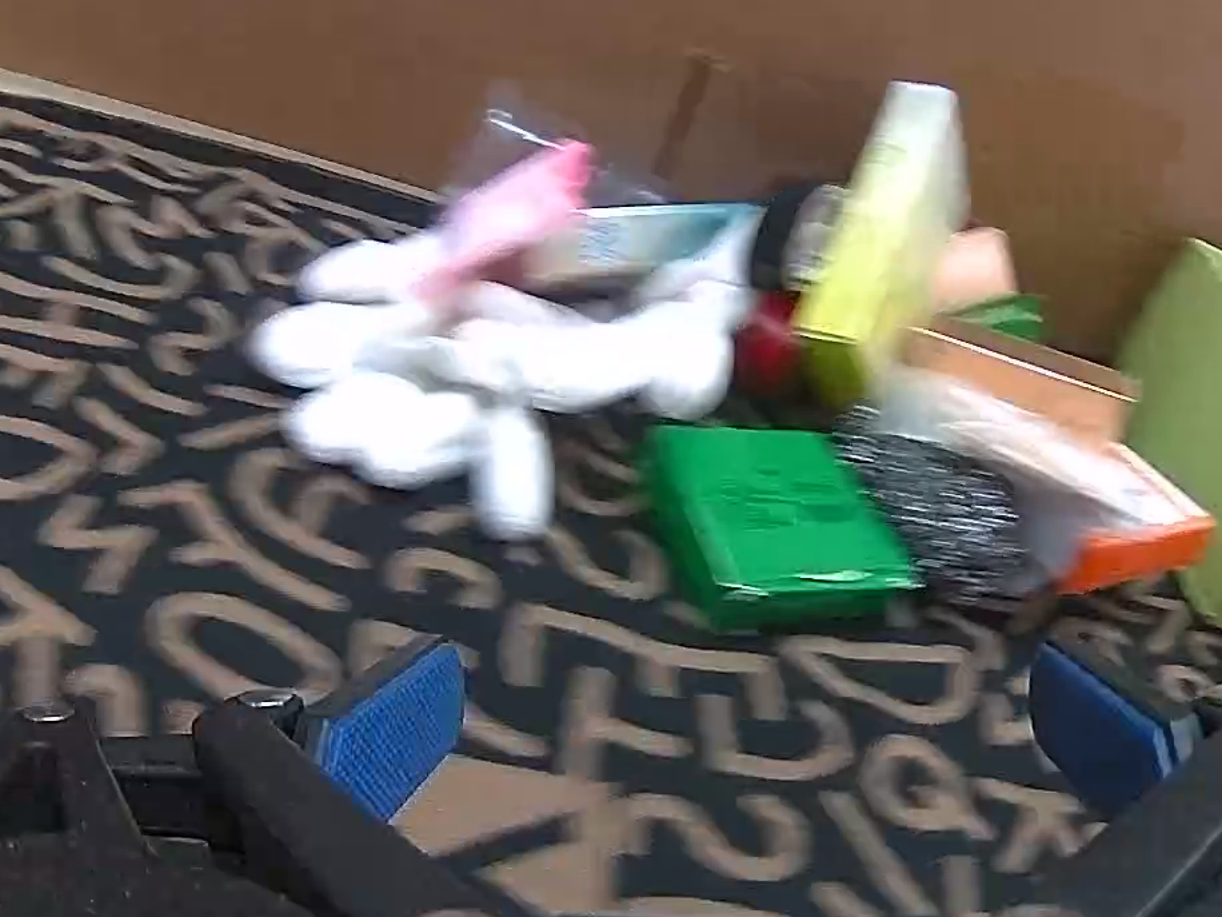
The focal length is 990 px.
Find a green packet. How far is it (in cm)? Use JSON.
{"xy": [779, 523], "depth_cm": 27.0}
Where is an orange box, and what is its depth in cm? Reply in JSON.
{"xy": [1119, 517], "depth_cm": 29.0}
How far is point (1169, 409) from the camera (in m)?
0.407
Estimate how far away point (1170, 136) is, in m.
0.394
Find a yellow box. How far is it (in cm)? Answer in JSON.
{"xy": [886, 243], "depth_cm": 33.5}
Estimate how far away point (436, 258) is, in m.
0.303
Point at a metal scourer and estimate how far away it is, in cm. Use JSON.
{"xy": [939, 510], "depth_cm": 28.8}
